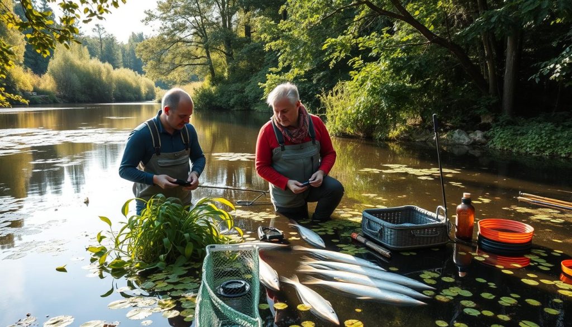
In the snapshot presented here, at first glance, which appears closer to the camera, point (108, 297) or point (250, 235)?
point (108, 297)

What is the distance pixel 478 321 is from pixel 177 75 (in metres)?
38.3

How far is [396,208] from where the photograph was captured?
3.92 meters

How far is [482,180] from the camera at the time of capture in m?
6.39

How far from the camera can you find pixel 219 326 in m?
1.97

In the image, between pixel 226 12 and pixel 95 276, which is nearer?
pixel 95 276

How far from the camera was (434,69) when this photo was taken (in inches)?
454

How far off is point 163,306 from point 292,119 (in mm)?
2195

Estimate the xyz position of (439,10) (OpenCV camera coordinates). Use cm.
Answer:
(461, -460, 1155)

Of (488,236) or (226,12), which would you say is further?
(226,12)

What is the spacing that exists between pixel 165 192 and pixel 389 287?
2.26 m

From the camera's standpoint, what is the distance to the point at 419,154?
31.3ft

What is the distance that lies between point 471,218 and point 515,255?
46 cm

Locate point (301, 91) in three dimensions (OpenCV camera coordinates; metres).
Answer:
(0.92, -4.32, 23.05)

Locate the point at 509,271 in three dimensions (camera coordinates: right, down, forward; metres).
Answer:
(1.76, 0.85, 3.03)

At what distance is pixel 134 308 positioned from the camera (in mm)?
2609

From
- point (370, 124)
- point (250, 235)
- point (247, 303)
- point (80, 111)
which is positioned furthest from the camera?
point (80, 111)

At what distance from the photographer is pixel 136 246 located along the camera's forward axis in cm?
324

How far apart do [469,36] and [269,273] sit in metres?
8.78

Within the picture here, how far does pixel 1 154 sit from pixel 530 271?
10971 mm

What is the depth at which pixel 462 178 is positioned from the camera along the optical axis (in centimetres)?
660

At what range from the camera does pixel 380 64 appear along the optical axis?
12.0 metres

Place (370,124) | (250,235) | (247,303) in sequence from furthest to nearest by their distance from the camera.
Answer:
1. (370,124)
2. (250,235)
3. (247,303)
